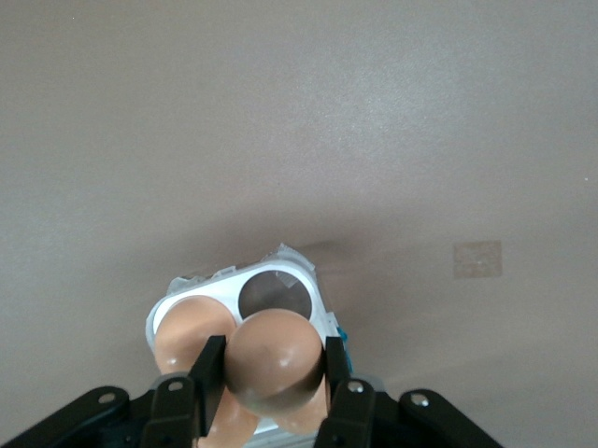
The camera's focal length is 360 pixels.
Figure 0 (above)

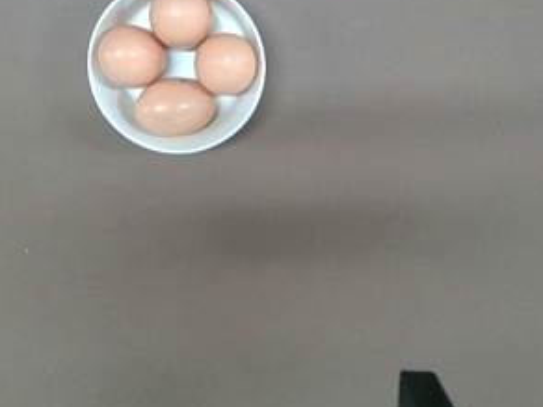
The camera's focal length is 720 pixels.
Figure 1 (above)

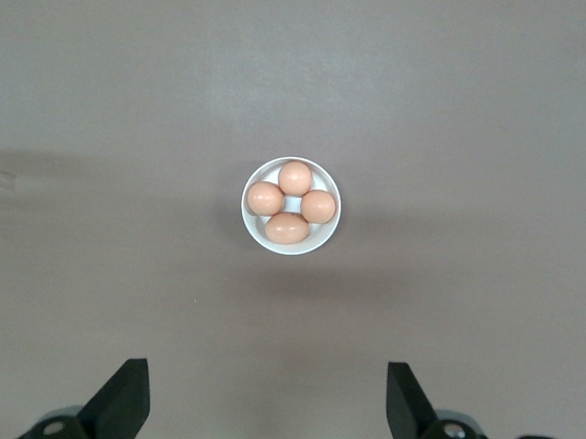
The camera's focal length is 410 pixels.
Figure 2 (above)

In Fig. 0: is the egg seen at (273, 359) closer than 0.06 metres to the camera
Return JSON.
{"result": false}
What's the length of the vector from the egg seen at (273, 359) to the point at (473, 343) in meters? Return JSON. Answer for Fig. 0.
{"result_m": 0.159}
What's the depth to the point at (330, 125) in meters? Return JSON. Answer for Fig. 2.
{"result_m": 0.513}
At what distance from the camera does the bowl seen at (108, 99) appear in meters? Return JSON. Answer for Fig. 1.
{"result_m": 0.486}
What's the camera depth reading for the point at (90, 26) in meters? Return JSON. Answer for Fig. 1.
{"result_m": 0.509}
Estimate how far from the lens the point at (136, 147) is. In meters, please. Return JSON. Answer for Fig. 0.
{"result_m": 0.228}
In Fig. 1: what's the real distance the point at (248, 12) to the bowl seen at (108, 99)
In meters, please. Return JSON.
{"result_m": 0.117}
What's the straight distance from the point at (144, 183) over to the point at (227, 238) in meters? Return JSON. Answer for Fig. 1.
{"result_m": 0.077}
